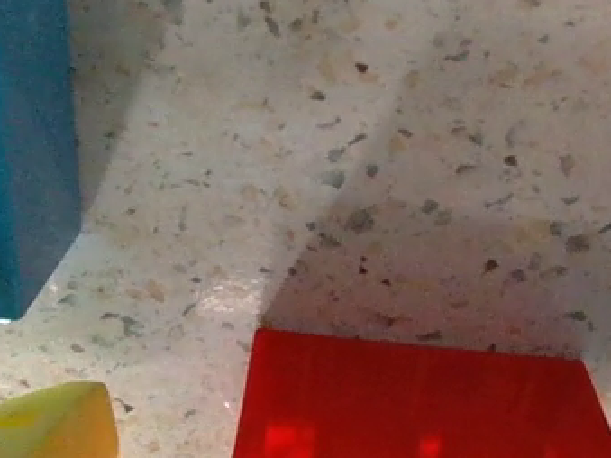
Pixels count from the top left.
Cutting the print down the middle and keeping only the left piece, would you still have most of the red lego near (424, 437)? no
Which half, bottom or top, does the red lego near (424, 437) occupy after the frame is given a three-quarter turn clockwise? top
